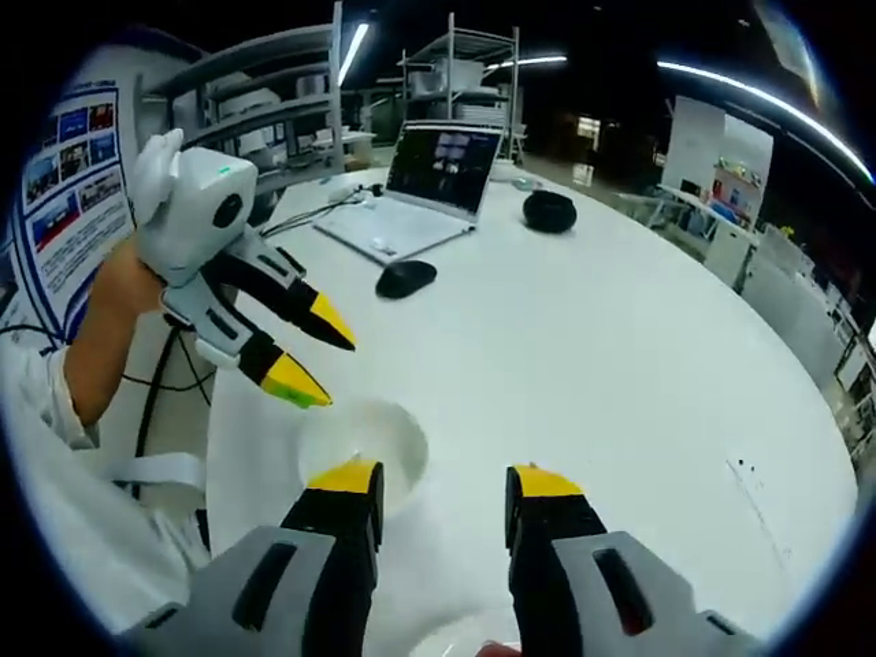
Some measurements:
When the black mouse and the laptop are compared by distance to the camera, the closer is the black mouse.
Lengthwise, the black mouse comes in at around 0.086 meters.
